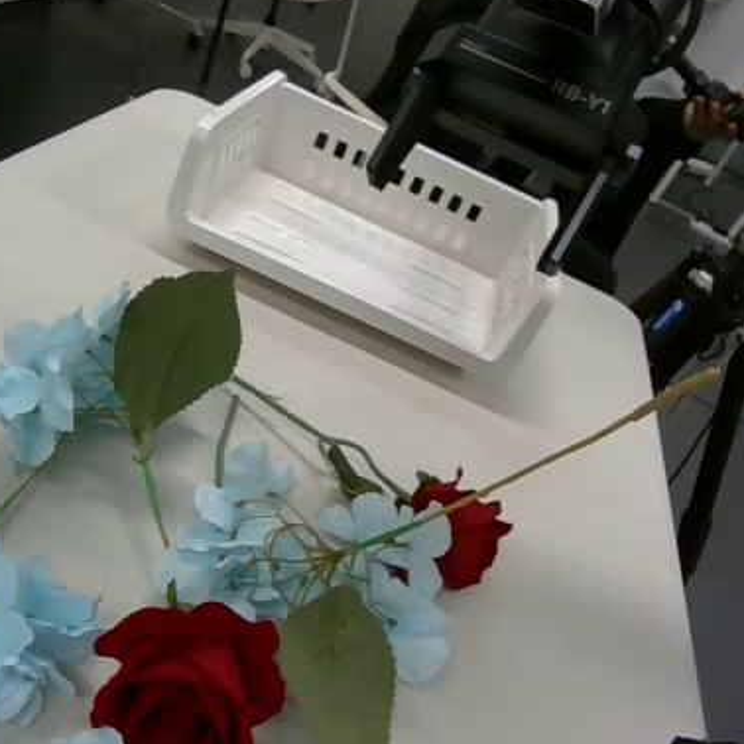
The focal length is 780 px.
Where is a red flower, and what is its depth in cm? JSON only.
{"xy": [199, 693], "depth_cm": 34.3}
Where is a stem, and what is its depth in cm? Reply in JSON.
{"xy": [386, 475], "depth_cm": 60.5}
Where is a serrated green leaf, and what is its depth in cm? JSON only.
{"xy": [339, 668], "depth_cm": 41.1}
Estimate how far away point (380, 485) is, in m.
0.591
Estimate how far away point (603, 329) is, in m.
0.962
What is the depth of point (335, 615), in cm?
42.2
